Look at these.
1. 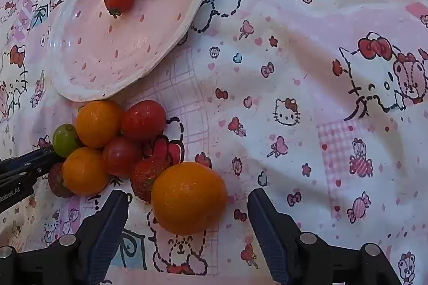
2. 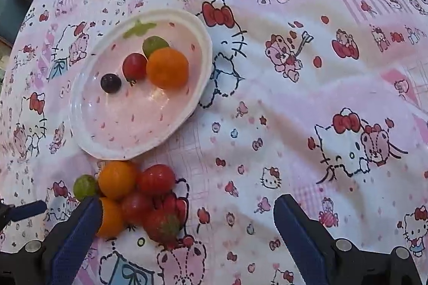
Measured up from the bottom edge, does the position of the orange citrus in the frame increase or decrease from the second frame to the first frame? Decrease
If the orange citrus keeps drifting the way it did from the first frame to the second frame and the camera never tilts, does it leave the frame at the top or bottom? Top
